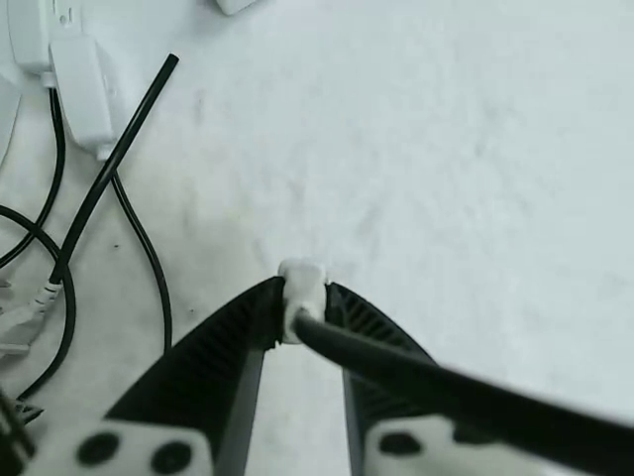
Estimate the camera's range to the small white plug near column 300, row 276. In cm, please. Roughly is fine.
14
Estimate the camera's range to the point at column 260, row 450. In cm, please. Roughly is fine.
20
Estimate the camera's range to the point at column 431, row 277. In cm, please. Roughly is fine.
21
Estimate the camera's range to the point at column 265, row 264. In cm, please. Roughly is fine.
21
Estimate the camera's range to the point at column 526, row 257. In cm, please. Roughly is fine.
20
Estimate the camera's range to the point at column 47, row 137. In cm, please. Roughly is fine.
24
